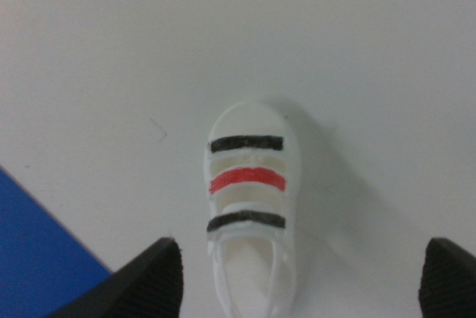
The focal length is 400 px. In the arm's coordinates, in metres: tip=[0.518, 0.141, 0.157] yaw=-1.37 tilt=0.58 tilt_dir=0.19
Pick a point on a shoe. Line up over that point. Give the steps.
Shoe: at (251, 158)
Going straight down, the gripper lands at: (291, 261)
Gap right in the image ~ -0.020 m
Gap up in the image ~ 0.051 m
Image right, in the arm's axes = (cos(yaw), sin(yaw)) = (cos(-1.37), sin(-1.37)) = (0.199, -0.980)
Image up, in the arm's axes = (-sin(yaw), cos(yaw)) = (0.980, 0.199)
Move = gap right * image right + gap up * image up = -0.020 * (0.199, -0.980) + 0.051 * (0.980, 0.199) = (0.046, 0.030) m
Target = tip + move = (0.518, 0.141) + (0.046, 0.030) = (0.564, 0.171) m
Length of the move = sqrt(0.046**2 + 0.030**2) = 0.055 m
Lined up already (within 0.02 m)? 0.055 >= 0.02, so no
